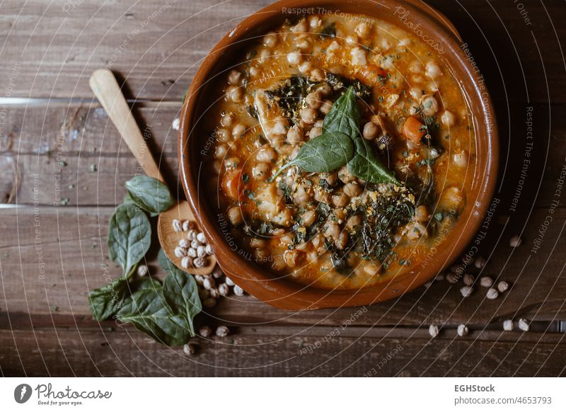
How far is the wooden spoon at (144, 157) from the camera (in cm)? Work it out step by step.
Edge pixels: (96, 69), (199, 274)
True span parallel to the image plane ≈ 18.1 cm
Span in the image = sqrt((199 - 96)^2 + (274 - 69)^2) = 229 px
Focal length ≈ 770 px
Distance = focal length * true span / span in the image = 770 * 18.1 / 229 = 60.9 cm
